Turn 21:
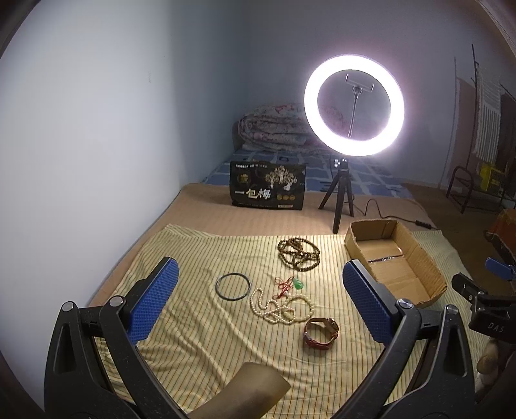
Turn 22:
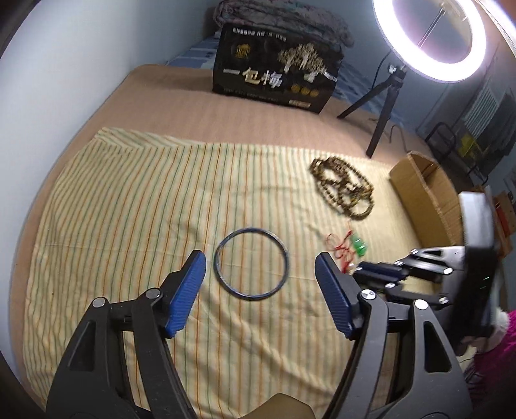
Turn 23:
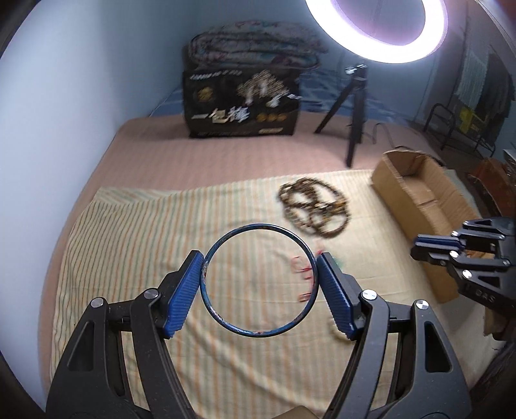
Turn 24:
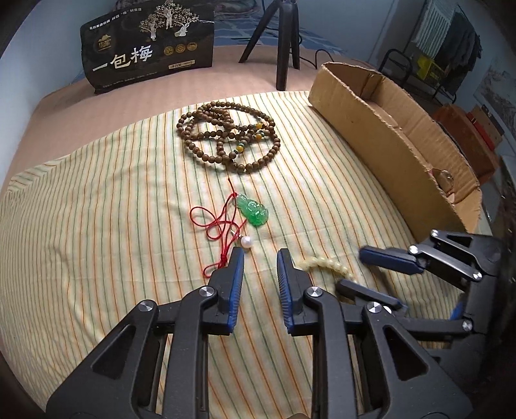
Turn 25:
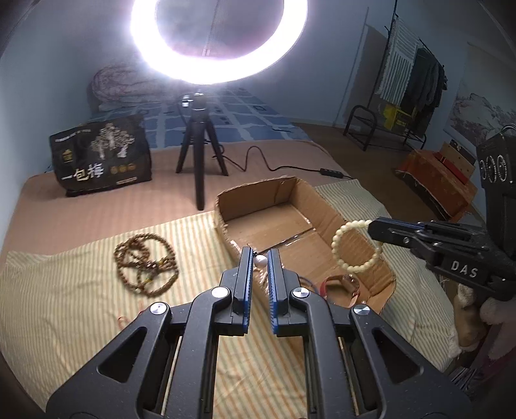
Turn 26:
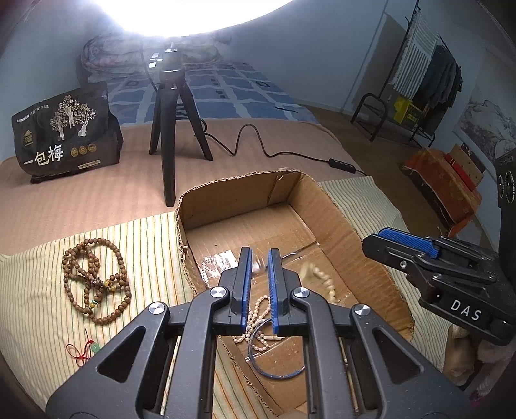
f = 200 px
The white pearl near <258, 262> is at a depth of 0.220m.
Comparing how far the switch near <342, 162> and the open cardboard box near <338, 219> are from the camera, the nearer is the open cardboard box.
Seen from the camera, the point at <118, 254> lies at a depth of 0.181m.
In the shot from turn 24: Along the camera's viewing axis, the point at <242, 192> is 0.164m out.
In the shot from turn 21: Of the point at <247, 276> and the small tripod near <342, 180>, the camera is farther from the small tripod near <342, 180>.
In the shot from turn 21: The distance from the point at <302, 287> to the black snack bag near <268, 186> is 0.336m.
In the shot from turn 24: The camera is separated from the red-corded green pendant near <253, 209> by 0.156m.
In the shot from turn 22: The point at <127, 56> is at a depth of 0.279m.
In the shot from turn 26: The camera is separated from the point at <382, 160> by 1.346m.
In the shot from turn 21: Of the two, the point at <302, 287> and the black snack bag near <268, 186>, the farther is the black snack bag near <268, 186>.
